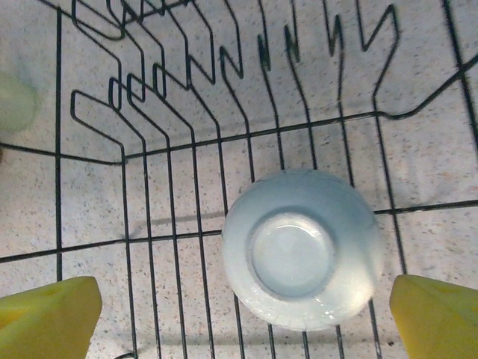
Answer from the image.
the cup at pixel (302, 250) fingertip range = 3 inches
